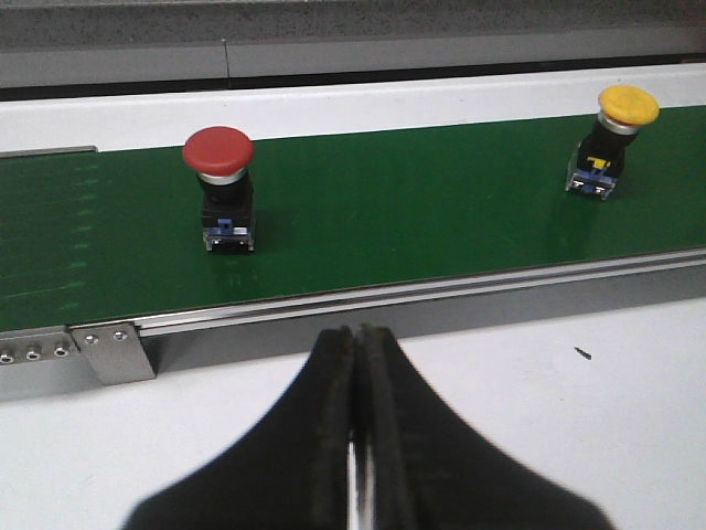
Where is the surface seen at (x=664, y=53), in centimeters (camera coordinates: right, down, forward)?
(36.8, -22.1, 64.7)

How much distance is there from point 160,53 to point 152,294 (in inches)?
12.01

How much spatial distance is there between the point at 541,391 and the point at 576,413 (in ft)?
0.08

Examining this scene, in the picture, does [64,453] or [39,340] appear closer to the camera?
[39,340]

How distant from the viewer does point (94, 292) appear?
0.32 meters

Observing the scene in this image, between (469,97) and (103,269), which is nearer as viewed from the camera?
(103,269)

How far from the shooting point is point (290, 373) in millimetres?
371

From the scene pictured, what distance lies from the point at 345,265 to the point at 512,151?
0.18 metres

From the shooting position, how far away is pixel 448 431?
0.251 feet

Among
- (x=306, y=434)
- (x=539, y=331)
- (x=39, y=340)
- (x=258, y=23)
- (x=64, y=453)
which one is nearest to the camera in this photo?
(x=306, y=434)

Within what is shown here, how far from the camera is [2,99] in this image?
0.53 meters

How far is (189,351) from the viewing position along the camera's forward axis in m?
0.38

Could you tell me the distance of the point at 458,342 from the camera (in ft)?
1.29

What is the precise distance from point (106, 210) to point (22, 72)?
261 millimetres

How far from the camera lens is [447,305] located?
0.41 metres

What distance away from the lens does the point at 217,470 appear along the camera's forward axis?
2.55 inches

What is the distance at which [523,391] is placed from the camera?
14.67 inches

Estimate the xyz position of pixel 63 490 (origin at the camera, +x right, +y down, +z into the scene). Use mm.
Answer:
(-167, 144, 314)

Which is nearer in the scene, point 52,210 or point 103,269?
point 103,269

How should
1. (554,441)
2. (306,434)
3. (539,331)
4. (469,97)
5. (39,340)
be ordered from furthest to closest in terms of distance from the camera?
(469,97)
(539,331)
(554,441)
(39,340)
(306,434)

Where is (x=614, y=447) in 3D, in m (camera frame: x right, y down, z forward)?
(0.168, 0.133, 0.351)

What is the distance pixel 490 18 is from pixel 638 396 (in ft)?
1.25

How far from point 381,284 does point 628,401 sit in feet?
0.63
